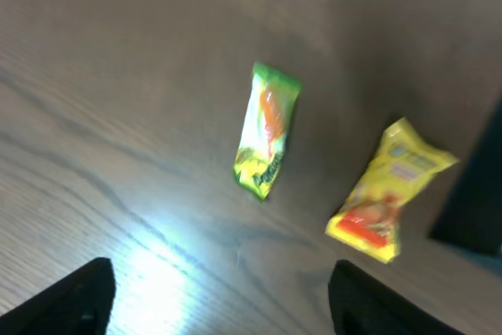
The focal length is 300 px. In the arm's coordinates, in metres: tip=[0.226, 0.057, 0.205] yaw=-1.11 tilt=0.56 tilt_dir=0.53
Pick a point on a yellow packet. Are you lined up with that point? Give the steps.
Yellow packet: pixel (406, 163)
Going straight down, the gripper lands at: (227, 221)
Gap right in the picture ≈ 0.162 m
Gap up in the picture ≈ 0.057 m
Picture right, in the arm's axes = (cos(yaw), sin(yaw)) = (cos(-1.11), sin(-1.11)) = (0.445, -0.896)
Picture up, in the arm's axes = (-sin(yaw), cos(yaw)) = (0.896, 0.445)
Move = gap right × picture right + gap up × picture up = 0.162 × (0.445, -0.896) + 0.057 × (0.896, 0.445) = (0.123, -0.120) m
Goal = tip + move = (0.226, 0.057) + (0.123, -0.120) = (0.349, -0.063) m
Length of the move = √(0.123² + (-0.120)²) = 0.172 m
Lined up (within 0.02 m)? 0.172 ≥ 0.02, so no
